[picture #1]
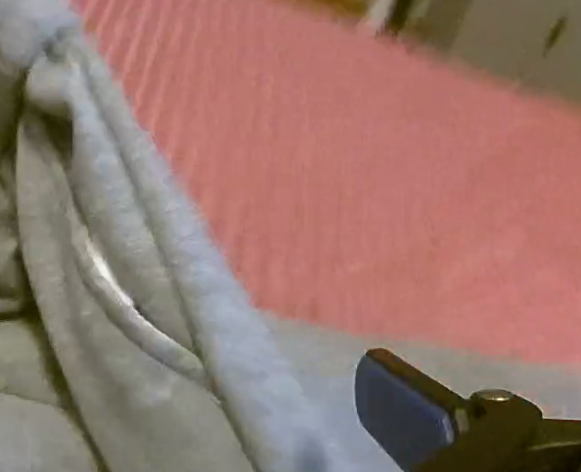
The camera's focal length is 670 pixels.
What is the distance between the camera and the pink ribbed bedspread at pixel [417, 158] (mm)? 441
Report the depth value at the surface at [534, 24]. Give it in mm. 1352
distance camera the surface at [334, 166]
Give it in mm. 406
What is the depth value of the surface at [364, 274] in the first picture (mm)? 353
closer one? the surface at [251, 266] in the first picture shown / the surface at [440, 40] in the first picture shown surface at [251, 266] in the first picture shown
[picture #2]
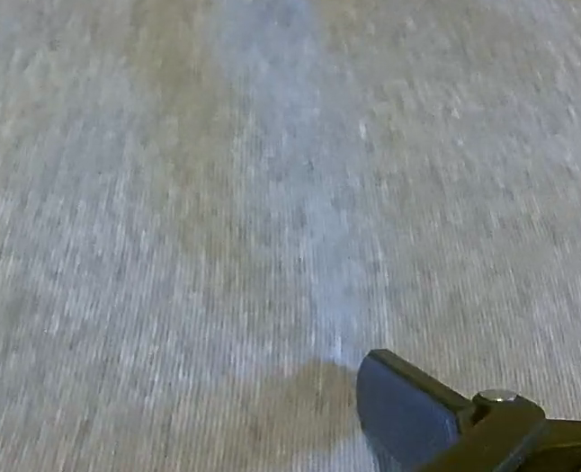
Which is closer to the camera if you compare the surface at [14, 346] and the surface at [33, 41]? surface at [14, 346]
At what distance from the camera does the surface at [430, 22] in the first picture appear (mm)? 1501
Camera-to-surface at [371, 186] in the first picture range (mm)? 406
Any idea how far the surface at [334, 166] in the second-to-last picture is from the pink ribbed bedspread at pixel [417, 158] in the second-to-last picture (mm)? 68
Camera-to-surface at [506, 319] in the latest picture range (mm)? 184
